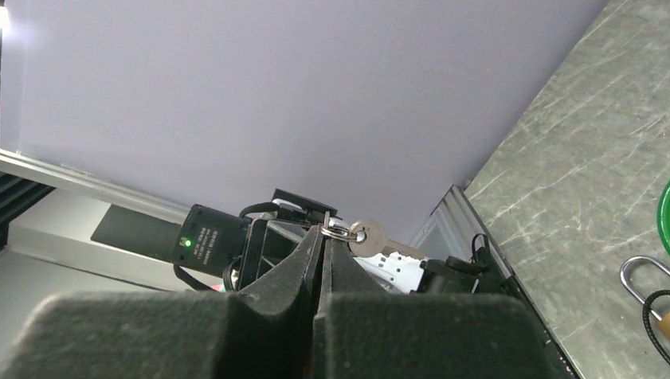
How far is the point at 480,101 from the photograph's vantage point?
2.225 ft

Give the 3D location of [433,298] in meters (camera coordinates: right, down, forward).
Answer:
(0.009, 0.010, 0.033)

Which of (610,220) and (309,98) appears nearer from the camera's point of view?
(610,220)

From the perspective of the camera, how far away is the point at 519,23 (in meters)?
0.604

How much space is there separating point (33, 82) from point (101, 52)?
0.153 metres

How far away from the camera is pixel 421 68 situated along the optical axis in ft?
2.101

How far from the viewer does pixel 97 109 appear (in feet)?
2.231

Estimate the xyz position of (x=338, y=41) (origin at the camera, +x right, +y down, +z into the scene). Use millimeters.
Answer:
(7, -264, 611)

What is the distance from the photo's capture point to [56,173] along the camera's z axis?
739 millimetres

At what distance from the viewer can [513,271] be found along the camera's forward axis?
55.3 cm

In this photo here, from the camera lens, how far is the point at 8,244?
2.344m

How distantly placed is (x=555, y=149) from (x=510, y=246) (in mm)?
176

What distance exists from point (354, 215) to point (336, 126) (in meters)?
0.229

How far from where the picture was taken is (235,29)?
60.2cm

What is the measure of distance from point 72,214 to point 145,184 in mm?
2232

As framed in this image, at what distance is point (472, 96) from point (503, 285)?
0.359 m

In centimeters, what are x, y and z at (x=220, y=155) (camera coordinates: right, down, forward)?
(-24.2, -7.1, 73.0)

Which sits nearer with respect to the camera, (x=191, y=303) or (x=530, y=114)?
(x=191, y=303)

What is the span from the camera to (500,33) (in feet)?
2.008

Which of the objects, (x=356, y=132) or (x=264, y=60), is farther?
(x=356, y=132)

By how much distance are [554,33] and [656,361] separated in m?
0.535

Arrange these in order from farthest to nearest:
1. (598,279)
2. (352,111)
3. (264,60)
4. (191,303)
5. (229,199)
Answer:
(229,199)
(352,111)
(264,60)
(598,279)
(191,303)

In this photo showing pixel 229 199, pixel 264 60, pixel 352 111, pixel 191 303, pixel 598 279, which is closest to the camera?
pixel 191 303
